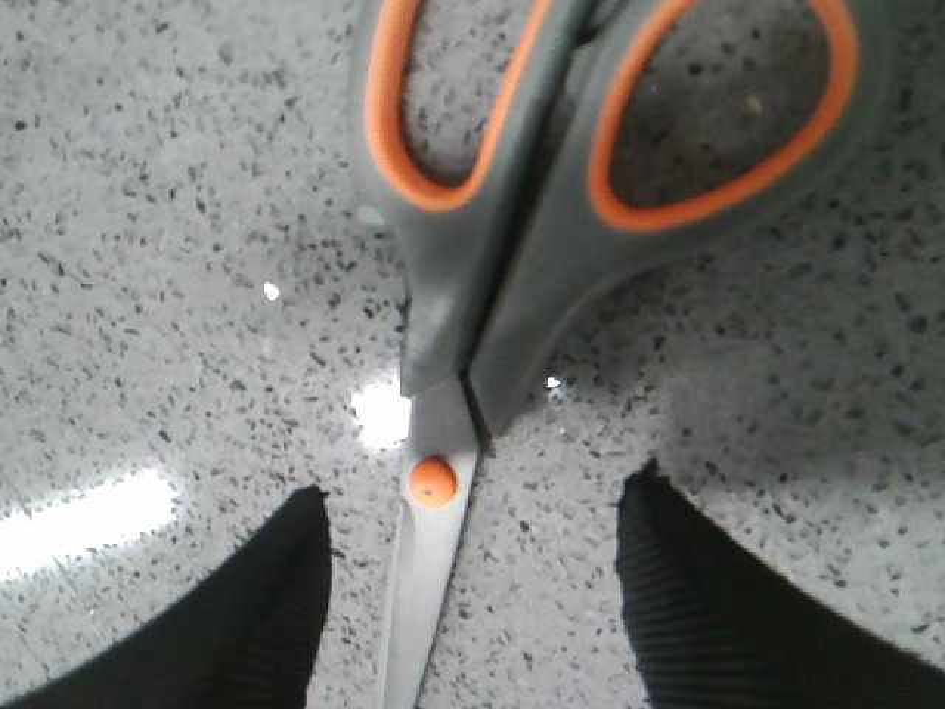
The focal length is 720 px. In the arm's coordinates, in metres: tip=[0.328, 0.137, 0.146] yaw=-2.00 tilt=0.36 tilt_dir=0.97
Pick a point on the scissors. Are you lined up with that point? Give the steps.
Scissors: at (504, 273)
Spot straight below the gripper: (533, 451)
Gap right in the image: about -0.003 m
Gap up in the image: about 0.038 m
Image right, in the arm's axes = (cos(yaw), sin(yaw)) = (cos(-2.00), sin(-2.00)) = (-0.416, -0.909)
Image up, in the arm's axes = (-sin(yaw), cos(yaw)) = (0.909, -0.416)
Move = gap right * image right + gap up * image up = -0.003 * (-0.416, -0.909) + 0.038 * (0.909, -0.416) = (0.036, -0.013) m
Goal = tip + move = (0.328, 0.137) + (0.036, -0.013) = (0.364, 0.124) m
Length of the move = sqrt(0.036^2 + (-0.013)^2) = 0.038 m
Lined up (within 0.02 m)? 0.038 >= 0.02, so no
